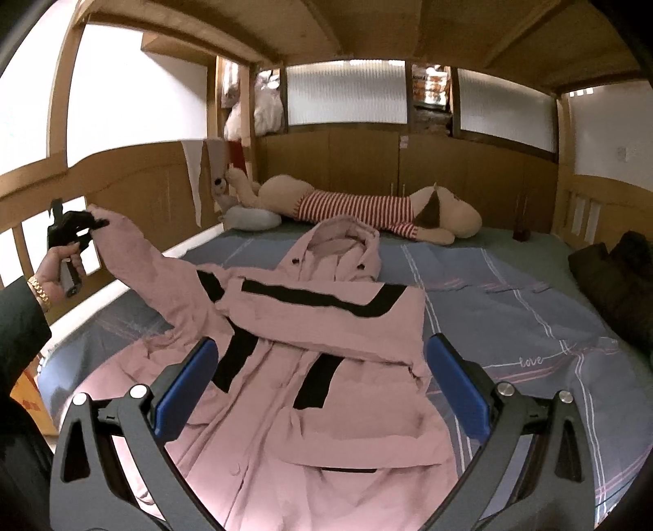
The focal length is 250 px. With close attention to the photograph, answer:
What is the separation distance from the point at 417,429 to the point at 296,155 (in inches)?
54.52

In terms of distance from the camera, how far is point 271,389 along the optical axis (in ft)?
1.06

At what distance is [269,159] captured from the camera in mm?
1361

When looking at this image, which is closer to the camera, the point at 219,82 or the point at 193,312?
the point at 193,312

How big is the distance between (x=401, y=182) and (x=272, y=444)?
1.29 meters

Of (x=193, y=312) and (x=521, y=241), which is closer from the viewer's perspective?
(x=193, y=312)

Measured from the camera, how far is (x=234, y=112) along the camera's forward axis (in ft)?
4.13

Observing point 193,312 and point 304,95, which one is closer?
point 193,312

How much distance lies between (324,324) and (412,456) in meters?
0.26

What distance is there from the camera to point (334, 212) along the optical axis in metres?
1.08

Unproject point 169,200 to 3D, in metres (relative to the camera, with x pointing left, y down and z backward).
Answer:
(0.599, -0.251, -0.824)

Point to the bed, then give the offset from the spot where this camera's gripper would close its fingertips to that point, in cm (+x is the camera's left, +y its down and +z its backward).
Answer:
[510, 294], offset (-51.9, 4.5, -42.6)

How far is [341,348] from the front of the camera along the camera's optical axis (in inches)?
14.84

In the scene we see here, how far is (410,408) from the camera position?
26.3 cm

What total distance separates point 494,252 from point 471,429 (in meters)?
1.01

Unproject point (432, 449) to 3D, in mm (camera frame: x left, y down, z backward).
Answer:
(-110, 186, -186)

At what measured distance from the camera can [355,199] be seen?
43.01 inches

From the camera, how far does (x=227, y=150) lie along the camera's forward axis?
3.602 ft
